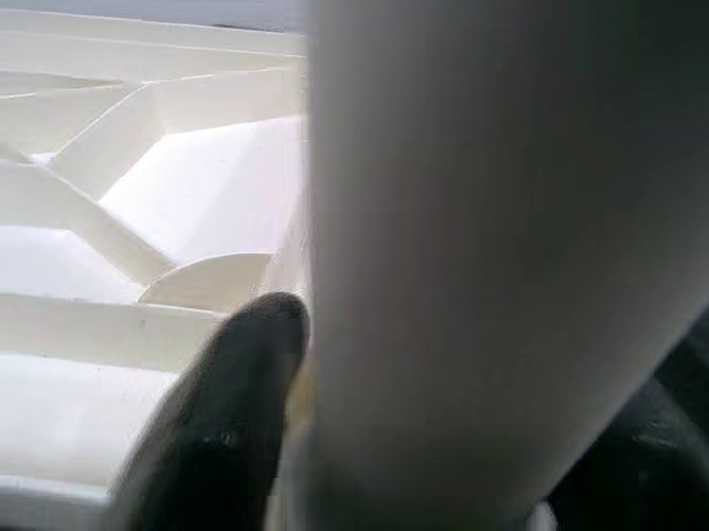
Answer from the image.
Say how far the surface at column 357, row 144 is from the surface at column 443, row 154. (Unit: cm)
1.0 centimetres
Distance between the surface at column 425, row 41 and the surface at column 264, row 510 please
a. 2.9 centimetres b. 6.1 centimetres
b
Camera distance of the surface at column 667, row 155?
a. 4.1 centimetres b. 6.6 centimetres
a
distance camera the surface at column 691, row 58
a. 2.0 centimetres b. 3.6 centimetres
b
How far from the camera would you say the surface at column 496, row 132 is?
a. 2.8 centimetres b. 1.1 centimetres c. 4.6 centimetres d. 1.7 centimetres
c
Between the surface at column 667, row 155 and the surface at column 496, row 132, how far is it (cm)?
1.5 centimetres
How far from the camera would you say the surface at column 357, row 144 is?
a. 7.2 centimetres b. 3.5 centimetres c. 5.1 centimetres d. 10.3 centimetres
c
